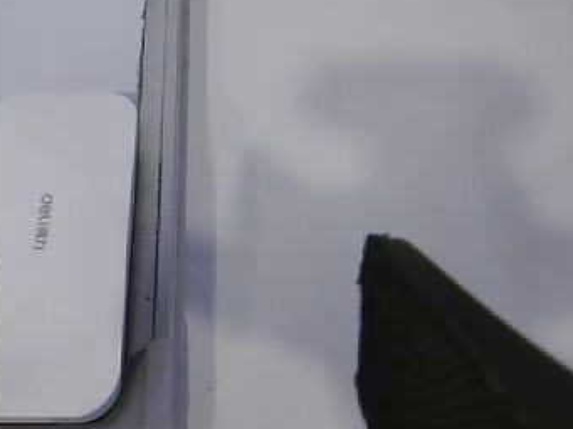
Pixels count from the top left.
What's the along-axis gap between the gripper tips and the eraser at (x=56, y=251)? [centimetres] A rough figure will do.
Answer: around 16 cm
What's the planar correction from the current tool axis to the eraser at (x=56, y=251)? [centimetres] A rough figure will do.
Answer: 4 cm to the left / 10 cm down
